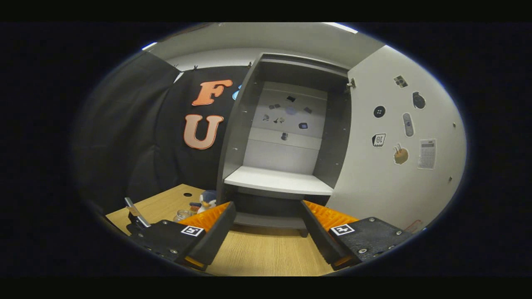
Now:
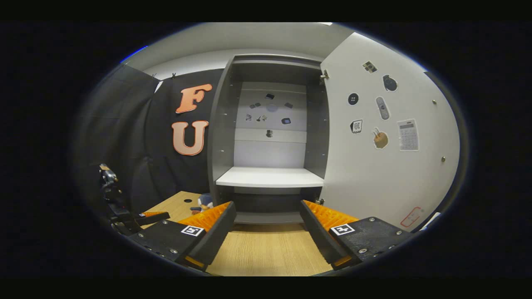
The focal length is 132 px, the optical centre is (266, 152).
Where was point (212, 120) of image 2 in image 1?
[232, 117]
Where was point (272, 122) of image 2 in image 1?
[289, 125]
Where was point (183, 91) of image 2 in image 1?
[202, 84]
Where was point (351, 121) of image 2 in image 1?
[374, 134]
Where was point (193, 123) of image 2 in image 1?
[208, 118]
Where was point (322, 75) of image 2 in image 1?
[349, 84]
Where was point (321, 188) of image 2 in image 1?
[328, 197]
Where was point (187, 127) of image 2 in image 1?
[201, 121]
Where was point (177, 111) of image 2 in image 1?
[193, 103]
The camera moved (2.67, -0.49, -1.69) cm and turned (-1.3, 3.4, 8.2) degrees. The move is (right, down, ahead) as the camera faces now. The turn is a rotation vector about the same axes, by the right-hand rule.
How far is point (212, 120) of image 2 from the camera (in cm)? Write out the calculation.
Match in image 1: (232, 117)
Lens distortion: too large to triangulate
Depth by eye ~ 40.5 cm
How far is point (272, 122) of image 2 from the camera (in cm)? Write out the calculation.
Match in image 1: (289, 125)
Lens distortion: too large to triangulate
Depth by eye ~ 78.8 cm
